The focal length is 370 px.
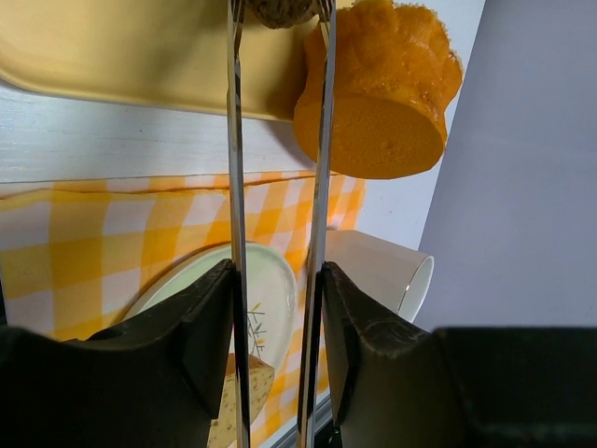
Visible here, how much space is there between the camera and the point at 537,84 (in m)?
0.62

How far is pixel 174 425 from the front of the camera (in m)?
0.07

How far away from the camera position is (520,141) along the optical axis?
0.65 meters

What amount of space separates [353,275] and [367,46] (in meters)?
0.20

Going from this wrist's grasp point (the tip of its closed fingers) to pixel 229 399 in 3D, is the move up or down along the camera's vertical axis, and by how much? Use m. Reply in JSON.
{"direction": "down", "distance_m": 0.124}

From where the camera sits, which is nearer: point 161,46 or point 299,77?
point 161,46

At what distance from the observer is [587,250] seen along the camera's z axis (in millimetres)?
618

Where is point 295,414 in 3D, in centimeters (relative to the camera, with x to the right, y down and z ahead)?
(0.5, 24.0, 46.7)

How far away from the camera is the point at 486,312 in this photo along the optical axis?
0.73 m

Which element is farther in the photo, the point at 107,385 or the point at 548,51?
the point at 548,51

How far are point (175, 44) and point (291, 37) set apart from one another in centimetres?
10.0

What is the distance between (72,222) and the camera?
0.18 m

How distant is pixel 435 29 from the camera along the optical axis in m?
0.23

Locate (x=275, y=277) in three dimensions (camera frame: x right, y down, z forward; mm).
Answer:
(-15, 47, 341)

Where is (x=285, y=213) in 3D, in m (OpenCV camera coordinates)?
(-0.005, -0.012, 0.321)

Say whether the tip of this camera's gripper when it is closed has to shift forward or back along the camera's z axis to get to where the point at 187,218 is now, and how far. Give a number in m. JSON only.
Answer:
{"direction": "forward", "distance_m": 0.088}

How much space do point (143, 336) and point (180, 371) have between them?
1.0 cm

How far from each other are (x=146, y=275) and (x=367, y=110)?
17.4 centimetres

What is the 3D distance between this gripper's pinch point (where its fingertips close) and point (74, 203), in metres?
0.11

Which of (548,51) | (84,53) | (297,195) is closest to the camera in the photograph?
(84,53)

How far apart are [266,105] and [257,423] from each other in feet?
1.09

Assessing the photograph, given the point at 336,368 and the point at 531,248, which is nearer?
the point at 336,368

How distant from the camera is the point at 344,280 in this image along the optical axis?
119 mm

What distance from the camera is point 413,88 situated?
0.22 meters

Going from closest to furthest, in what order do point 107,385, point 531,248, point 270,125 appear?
point 107,385 → point 270,125 → point 531,248

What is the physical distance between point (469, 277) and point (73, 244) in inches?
28.67

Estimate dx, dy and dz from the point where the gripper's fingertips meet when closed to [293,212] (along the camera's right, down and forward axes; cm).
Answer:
(0.7, -3.0, 18.0)
